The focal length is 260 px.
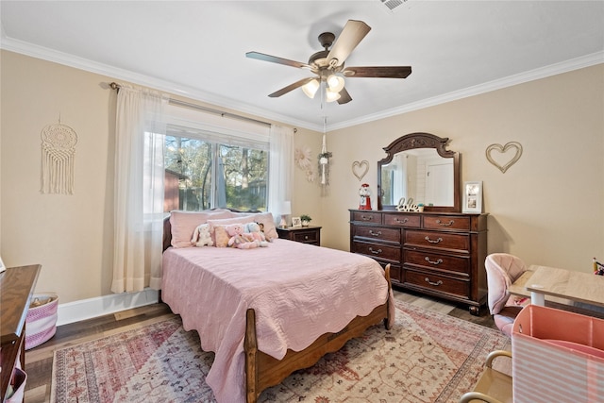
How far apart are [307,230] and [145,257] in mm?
2204

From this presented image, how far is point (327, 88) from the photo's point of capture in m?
2.27

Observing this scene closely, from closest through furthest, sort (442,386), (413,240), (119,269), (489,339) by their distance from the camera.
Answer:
(442,386) → (489,339) → (119,269) → (413,240)

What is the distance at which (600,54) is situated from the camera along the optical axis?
7.75 ft

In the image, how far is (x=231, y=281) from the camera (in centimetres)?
173

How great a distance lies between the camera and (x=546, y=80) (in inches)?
106

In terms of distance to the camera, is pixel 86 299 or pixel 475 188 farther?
pixel 475 188

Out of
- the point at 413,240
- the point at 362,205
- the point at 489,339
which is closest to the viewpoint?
the point at 489,339

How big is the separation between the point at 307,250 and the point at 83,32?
109 inches

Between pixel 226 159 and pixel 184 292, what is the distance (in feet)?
6.85

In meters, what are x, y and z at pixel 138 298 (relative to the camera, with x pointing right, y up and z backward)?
(-1.90, -1.13, -2.97)

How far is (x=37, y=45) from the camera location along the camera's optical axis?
2.36 meters

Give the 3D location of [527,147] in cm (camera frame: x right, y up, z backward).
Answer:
(245, 59, -280)

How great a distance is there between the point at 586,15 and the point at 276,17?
2.29m

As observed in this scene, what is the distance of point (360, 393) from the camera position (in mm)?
1660

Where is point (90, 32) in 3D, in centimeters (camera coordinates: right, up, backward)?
(-179, 142, -216)

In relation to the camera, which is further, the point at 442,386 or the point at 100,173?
the point at 100,173

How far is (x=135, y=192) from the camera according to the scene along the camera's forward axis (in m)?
2.82

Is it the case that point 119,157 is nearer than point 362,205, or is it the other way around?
point 119,157

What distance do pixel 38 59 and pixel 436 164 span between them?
4512 mm

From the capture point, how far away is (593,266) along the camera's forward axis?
2354 millimetres

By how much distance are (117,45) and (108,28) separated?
0.25 meters

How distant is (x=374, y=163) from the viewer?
4.20 metres
